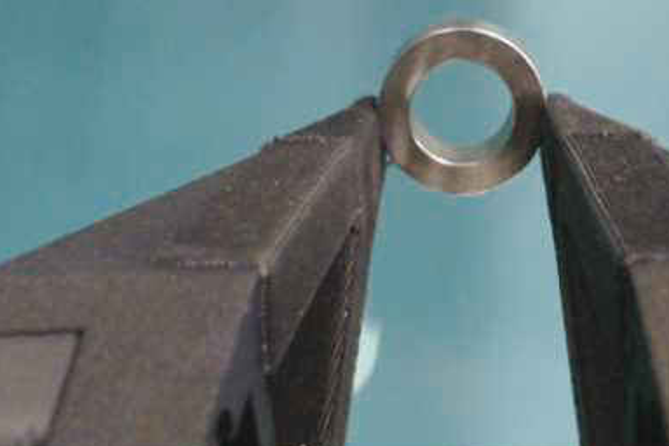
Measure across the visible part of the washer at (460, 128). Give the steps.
Physical span ≈ 2.5 cm
Edges: (460, 23), (460, 194)
Apparent span = 194 - 23 = 171 px
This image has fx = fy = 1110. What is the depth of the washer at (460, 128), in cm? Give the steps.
Distance = focal length * physical span / apparent span = 1110 * 2.5 / 171 = 16.2 cm
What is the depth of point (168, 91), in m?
0.234
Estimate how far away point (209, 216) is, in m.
0.095
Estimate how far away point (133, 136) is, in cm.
23.0
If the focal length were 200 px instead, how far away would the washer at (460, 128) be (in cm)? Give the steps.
Distance = focal length * physical span / apparent span = 200 * 2.5 / 171 = 2.9 cm
